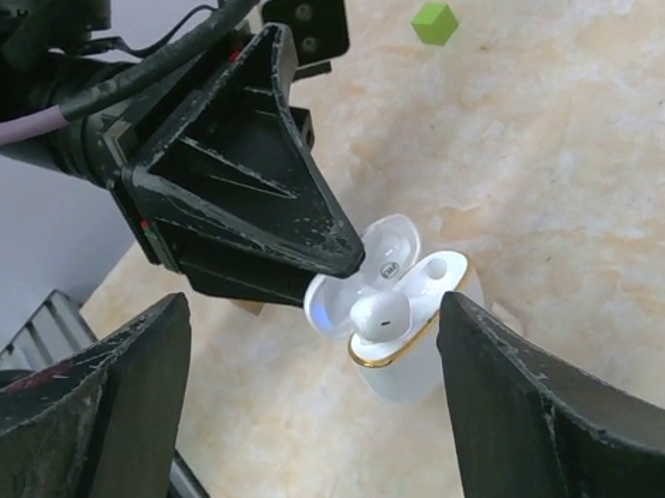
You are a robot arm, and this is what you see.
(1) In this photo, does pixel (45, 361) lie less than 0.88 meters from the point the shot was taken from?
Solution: yep
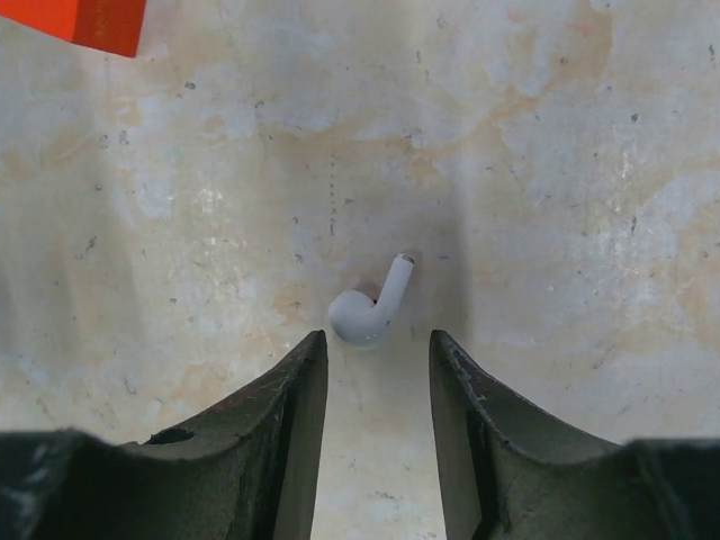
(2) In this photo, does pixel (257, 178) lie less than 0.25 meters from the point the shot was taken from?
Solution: yep
